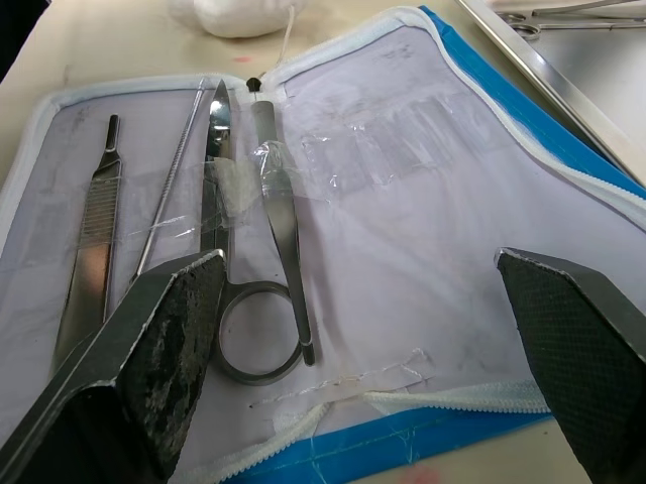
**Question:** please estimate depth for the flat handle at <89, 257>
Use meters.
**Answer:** The depth is 0.110 meters.

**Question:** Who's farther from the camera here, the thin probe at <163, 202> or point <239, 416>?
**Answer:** That's the thin probe at <163, 202>.

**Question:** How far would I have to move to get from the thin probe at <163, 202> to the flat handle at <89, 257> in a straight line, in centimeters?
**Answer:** Roughly 2.6 centimeters in a straight line.

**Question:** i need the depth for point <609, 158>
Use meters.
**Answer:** Approximately 0.119 meters.

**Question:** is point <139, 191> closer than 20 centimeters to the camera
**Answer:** yep

